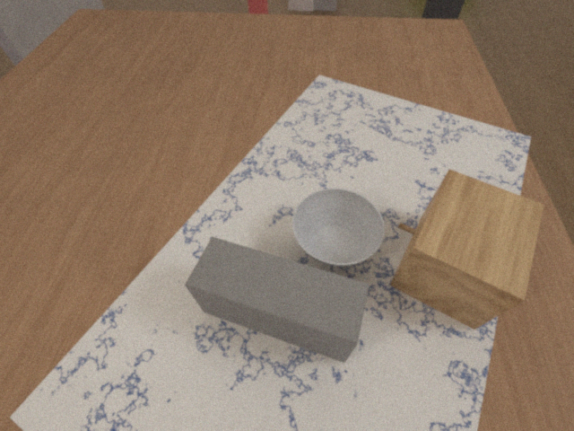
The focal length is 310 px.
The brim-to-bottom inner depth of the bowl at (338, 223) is 3.4 centimeters.
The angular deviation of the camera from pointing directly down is 35 deg.
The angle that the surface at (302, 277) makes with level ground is 0 deg.
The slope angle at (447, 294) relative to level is 90 deg.
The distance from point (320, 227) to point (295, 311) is 12.2 centimeters.
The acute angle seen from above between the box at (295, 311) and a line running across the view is 19 deg.
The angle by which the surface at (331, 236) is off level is 0 deg.
